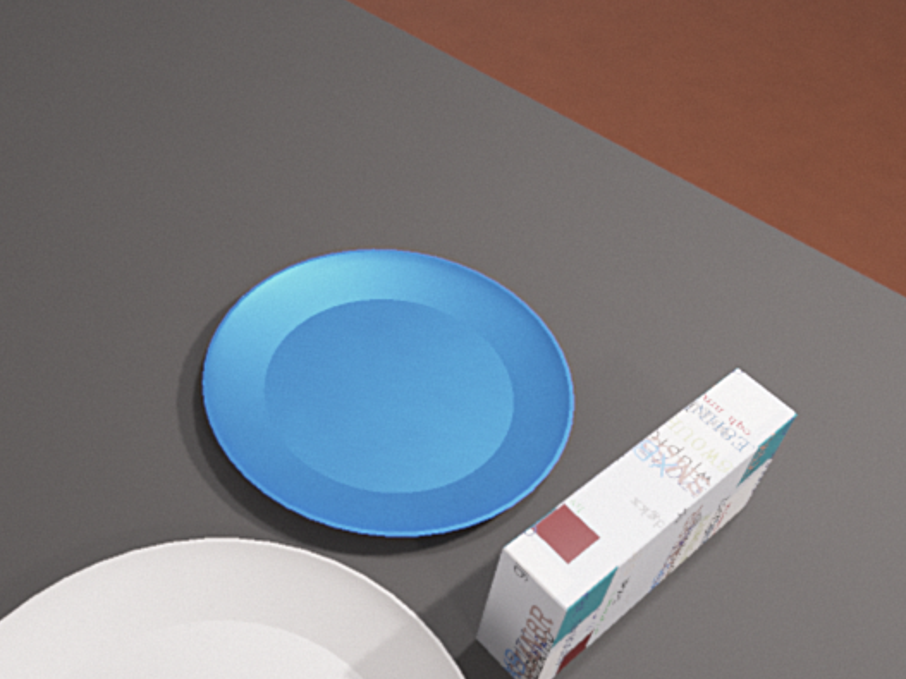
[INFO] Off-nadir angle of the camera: 43°
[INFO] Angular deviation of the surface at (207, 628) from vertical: 88°
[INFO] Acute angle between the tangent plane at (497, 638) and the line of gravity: 0°
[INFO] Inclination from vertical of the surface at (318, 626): 57°
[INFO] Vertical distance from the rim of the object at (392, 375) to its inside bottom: 1.0 cm
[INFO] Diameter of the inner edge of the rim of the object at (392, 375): 18.7 cm
